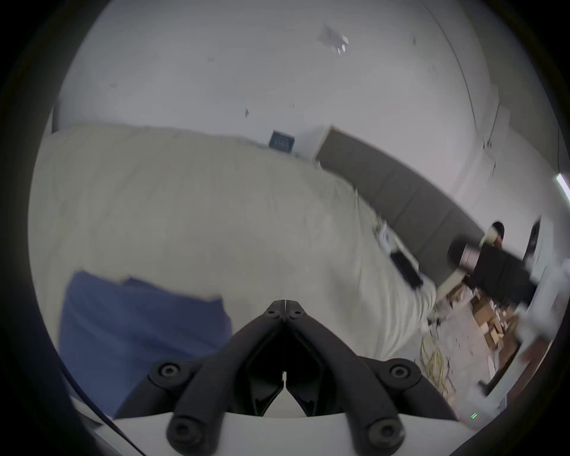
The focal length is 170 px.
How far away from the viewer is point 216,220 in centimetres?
31.9

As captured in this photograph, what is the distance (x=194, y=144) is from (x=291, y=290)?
668 mm

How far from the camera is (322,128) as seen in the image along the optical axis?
1.13 meters

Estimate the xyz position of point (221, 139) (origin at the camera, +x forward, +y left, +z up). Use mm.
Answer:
(780, 345, 479)

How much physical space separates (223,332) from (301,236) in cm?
28.2

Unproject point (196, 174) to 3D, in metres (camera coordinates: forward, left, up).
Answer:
(0.405, 0.246, 0.148)

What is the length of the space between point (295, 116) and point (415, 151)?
65.46 inches

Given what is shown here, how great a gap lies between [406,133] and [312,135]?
120.3 centimetres

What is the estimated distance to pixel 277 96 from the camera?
2.875 feet

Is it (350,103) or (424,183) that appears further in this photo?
(350,103)

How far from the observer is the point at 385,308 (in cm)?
32.5

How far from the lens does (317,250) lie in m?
0.39

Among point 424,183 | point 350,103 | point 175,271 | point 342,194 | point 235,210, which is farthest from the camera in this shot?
point 350,103

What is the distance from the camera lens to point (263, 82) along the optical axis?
0.79 metres

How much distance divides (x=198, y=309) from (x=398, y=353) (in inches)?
15.74

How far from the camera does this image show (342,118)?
110.3 centimetres

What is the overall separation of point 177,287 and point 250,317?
0.11 meters

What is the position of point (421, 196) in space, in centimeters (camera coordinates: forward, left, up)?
(52.3, -54.1, 12.6)

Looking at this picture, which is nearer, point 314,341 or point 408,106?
point 314,341

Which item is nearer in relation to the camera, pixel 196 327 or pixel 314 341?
pixel 314 341

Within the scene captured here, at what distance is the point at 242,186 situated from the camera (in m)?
0.46

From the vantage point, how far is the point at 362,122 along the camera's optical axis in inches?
46.24

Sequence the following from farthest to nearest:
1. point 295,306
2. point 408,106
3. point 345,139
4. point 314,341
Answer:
point 408,106 > point 345,139 > point 295,306 > point 314,341
